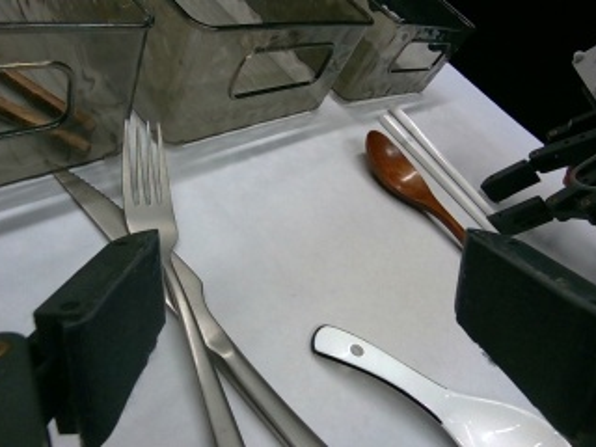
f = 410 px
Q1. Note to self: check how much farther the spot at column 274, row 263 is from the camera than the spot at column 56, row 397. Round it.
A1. 15 centimeters

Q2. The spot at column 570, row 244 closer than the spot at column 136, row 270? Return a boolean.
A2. False

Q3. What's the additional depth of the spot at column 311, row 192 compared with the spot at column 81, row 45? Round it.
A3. 12 centimeters

